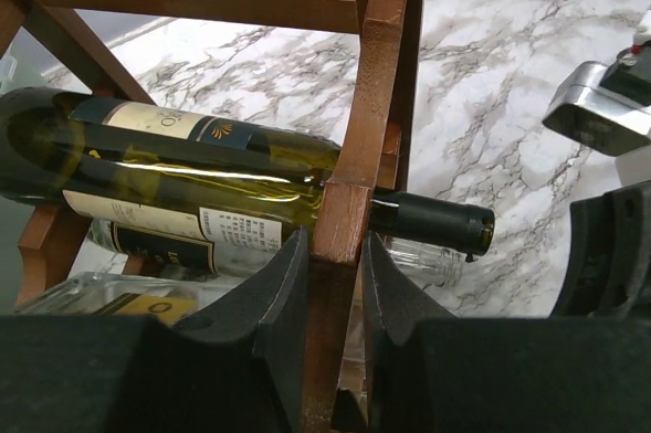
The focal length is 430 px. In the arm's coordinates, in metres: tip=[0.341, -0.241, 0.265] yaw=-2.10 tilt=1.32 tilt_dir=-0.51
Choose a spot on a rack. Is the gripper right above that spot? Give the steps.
Rack: pixel (379, 8)
Spot straight below the gripper: (337, 242)
Error right in the picture ≈ 0.017 m
Error up in the picture ≈ 0.091 m
Picture right, in the arm's axes = (cos(yaw), sin(yaw)) = (cos(-2.10), sin(-2.10)) = (-0.505, -0.863)
Picture up, in the arm's axes = (-sin(yaw), cos(yaw)) = (0.863, -0.505)
Move = error right * picture right + error up * picture up = 0.017 * (-0.505, -0.863) + 0.091 * (0.863, -0.505) = (0.070, -0.061) m
New position = tip + move = (0.341, -0.241) + (0.070, -0.061) = (0.411, -0.302) m
Distance to move = sqrt(0.070^2 + (-0.061)^2) = 0.093 m
Lined up (within 0.02 m)? 0.093 >= 0.02, so no
